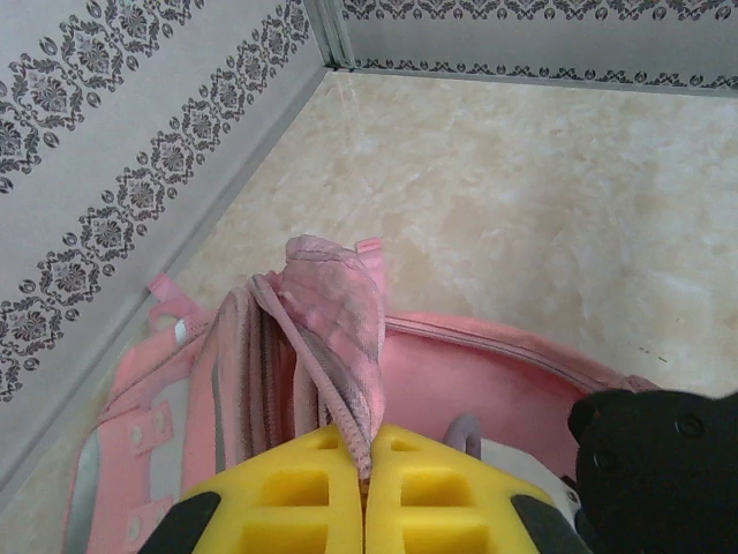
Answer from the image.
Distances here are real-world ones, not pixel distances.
distance from the point at (x=504, y=247) to the point at (x=363, y=196) is roughly 7in
The point at (x=447, y=387) sits 14in from the camera.
The depth of the point at (x=504, y=247) is 17in.
Checking the point at (x=49, y=75) against the point at (x=183, y=124), the farther from the camera turns out to be the point at (x=183, y=124).
Comparing the point at (x=363, y=196) with the point at (x=403, y=341), the nearer to the camera is the point at (x=403, y=341).
The actual distance between the point at (x=49, y=75) and the point at (x=183, y=124) is close to 6in.
From the viewpoint of this photo, the point at (x=88, y=260) is 19in away.
